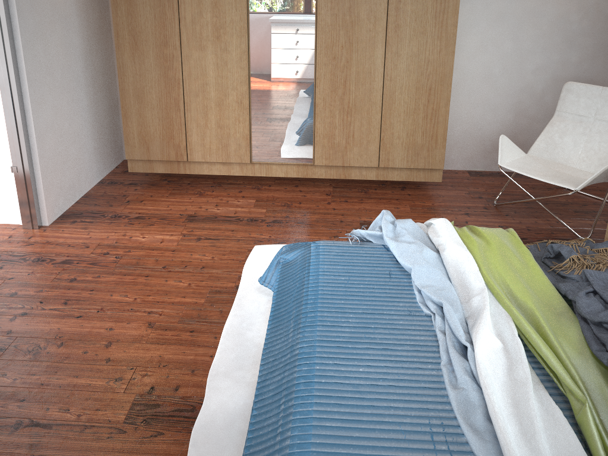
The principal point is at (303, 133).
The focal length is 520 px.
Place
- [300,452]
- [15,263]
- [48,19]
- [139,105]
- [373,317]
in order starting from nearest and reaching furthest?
[300,452] < [373,317] < [15,263] < [48,19] < [139,105]

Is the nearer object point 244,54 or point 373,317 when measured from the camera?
point 373,317

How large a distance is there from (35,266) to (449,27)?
273cm

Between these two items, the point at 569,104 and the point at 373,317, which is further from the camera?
the point at 569,104

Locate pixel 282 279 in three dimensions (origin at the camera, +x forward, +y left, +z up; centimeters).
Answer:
(223, 9, -63)

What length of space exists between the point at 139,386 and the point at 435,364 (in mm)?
1090

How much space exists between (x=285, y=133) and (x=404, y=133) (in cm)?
80

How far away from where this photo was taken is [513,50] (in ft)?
12.6

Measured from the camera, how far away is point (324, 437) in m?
1.38

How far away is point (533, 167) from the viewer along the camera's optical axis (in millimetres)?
3366

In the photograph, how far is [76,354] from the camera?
209 centimetres

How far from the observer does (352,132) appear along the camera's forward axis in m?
3.46

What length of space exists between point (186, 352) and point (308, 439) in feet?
2.92

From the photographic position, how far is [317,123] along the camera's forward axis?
3.46m

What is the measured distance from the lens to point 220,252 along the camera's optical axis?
9.41ft

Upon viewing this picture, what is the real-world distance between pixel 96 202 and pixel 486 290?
260 cm

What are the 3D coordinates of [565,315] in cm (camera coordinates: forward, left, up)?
(177, -89, -62)

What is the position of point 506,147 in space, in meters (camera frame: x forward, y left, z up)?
(3.40, -1.33, -0.09)

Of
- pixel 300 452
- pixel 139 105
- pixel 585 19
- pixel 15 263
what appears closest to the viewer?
pixel 300 452

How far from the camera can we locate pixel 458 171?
13.5 ft

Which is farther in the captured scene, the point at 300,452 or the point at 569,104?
the point at 569,104

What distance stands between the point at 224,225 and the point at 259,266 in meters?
0.55

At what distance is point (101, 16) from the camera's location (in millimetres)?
3785
